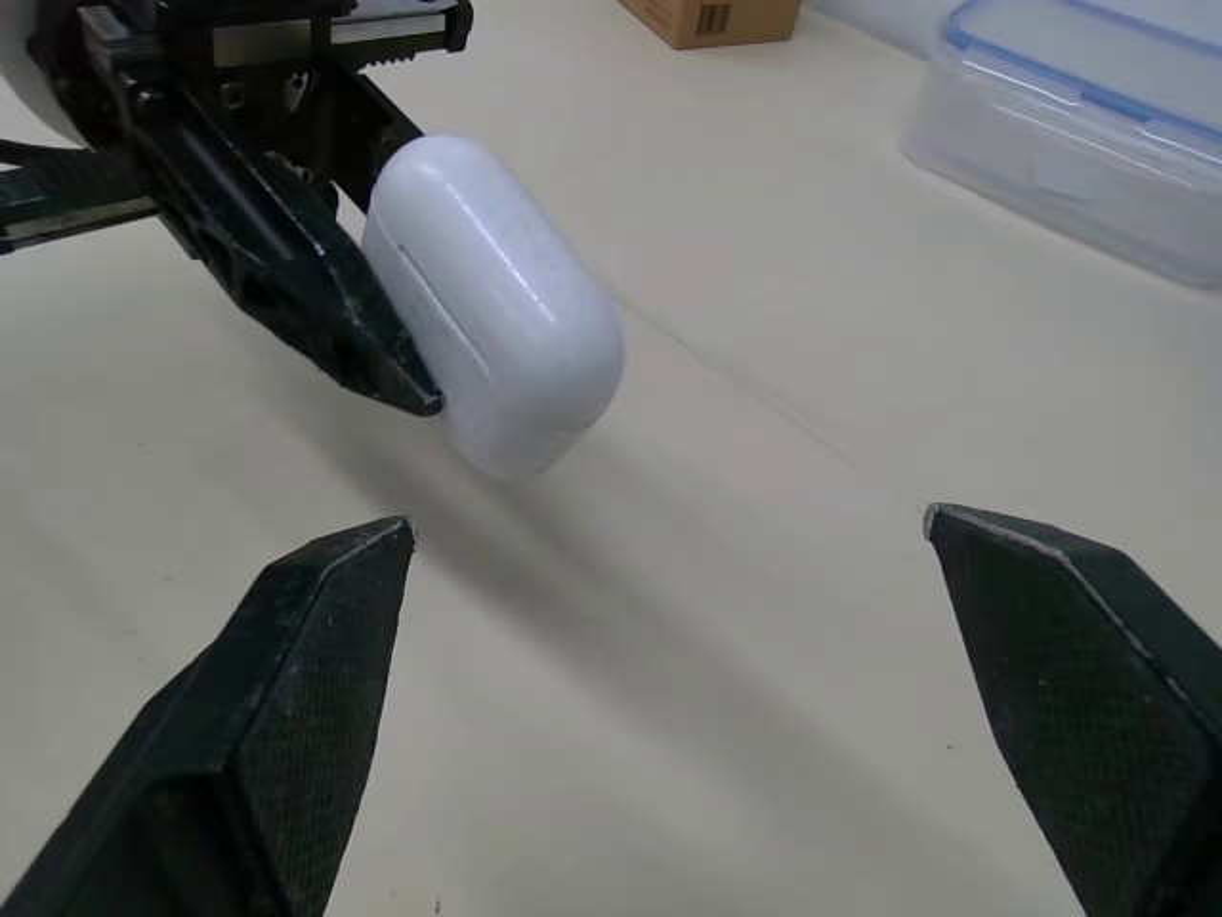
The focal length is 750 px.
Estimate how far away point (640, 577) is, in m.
0.253
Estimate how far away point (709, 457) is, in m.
0.295
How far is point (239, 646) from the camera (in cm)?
6.7
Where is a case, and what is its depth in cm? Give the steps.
Pixel: (493, 298)
Endpoints: (421, 137), (570, 447)
Apparent size = √((570 − 421)² + (447 − 137)²) = 344 px
Physical size ≈ 5.7 cm
Depth = focal length × physical size / apparent size = 750 × 5.7 / 344 = 12.4 cm
